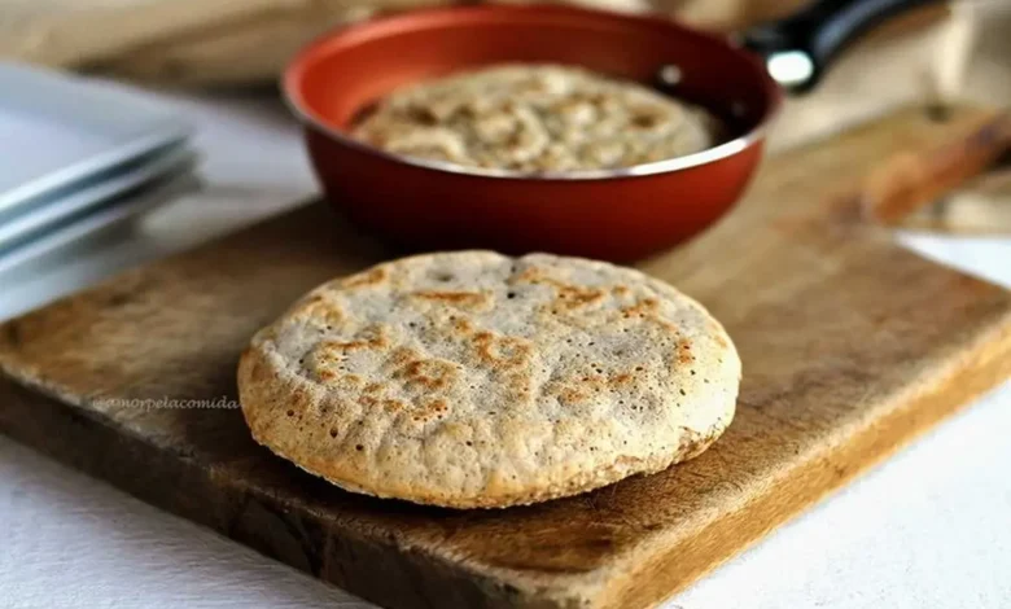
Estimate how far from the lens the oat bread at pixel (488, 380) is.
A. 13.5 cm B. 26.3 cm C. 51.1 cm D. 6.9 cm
C

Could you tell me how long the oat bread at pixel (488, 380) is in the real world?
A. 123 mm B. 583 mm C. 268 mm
A

